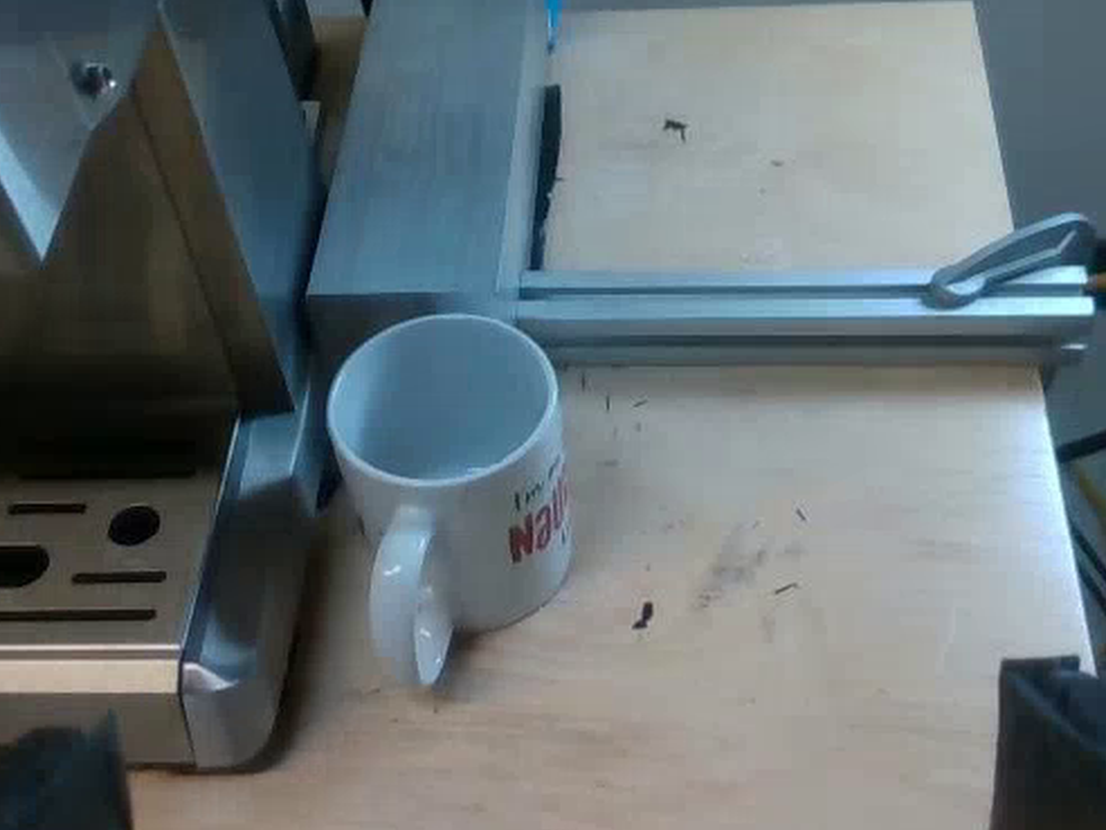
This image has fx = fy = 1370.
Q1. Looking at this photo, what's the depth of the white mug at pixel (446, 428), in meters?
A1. Approx. 0.536 meters

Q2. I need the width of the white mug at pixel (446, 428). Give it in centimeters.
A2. Approx. 7.5 centimeters

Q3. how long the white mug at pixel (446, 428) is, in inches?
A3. Approx. 4.7 inches

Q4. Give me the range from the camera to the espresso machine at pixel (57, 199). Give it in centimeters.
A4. Approx. 35.2 centimeters

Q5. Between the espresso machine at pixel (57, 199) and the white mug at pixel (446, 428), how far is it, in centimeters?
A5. Approx. 21.0 centimeters

